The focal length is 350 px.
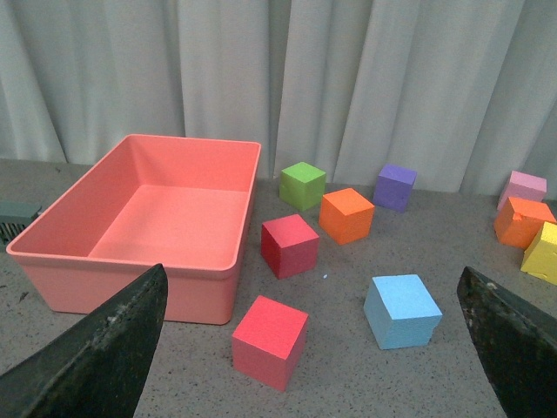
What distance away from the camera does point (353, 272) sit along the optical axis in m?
0.514

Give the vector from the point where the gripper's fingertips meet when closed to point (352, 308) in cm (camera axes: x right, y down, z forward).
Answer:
(8.8, 10.5, 35.3)

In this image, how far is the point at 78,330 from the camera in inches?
2.78

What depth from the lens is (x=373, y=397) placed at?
0.358m

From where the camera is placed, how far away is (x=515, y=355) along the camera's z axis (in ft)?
0.256

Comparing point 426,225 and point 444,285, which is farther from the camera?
point 426,225

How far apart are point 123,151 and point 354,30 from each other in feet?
1.498

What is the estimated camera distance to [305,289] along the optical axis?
18.89 inches

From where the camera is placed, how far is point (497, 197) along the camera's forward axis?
73.6 cm

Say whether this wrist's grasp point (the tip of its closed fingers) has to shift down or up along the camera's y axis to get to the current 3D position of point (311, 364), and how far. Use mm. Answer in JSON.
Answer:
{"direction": "down", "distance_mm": 148}

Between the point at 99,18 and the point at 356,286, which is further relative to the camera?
the point at 99,18

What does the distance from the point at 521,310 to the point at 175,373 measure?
36.3 cm

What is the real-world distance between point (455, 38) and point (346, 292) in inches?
18.30

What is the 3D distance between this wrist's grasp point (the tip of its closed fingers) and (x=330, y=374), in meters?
0.320

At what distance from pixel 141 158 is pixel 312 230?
0.369 m

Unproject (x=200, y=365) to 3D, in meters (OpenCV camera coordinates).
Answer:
(-0.084, 0.164, 0.376)

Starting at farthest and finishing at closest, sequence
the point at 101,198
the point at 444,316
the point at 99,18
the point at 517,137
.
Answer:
the point at 517,137
the point at 99,18
the point at 101,198
the point at 444,316

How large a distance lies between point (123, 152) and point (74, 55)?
228 millimetres

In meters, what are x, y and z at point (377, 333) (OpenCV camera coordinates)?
(0.118, 0.141, 0.410)

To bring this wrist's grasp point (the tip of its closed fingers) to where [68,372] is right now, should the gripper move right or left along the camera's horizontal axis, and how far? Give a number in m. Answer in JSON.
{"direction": "left", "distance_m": 0.047}

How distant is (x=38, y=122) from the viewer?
706 mm

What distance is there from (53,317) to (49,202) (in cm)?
30.4

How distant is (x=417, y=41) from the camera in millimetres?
601

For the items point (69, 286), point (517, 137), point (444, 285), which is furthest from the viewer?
point (517, 137)

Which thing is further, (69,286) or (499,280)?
(499,280)

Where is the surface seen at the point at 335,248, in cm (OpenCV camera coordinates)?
(9.2, 5.5, 55.7)

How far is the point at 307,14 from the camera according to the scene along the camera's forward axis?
0.562m
